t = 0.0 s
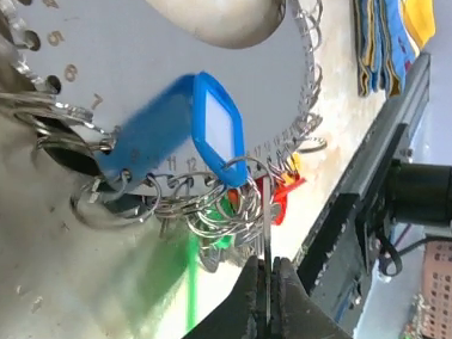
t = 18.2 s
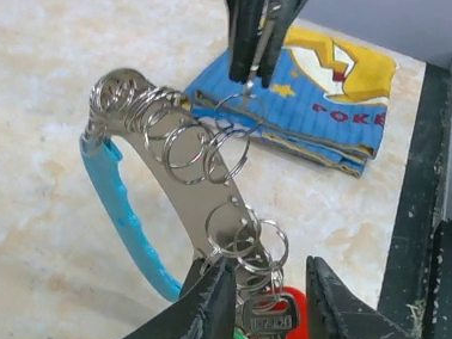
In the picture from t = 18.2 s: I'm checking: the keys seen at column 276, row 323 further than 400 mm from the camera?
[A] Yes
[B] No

[B] No

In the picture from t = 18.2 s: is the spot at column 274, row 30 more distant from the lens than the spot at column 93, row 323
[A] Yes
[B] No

[B] No

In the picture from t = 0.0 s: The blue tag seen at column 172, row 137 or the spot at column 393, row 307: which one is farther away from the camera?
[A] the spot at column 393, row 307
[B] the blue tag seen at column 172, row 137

[A] the spot at column 393, row 307

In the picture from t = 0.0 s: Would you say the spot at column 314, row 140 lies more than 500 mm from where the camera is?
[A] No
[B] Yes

[A] No

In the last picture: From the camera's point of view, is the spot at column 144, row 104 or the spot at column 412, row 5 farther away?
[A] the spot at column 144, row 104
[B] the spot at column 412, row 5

[B] the spot at column 412, row 5

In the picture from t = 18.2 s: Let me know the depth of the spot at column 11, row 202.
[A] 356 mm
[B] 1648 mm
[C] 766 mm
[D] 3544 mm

[A] 356 mm

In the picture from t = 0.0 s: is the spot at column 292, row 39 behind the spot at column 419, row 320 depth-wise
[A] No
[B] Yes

[A] No

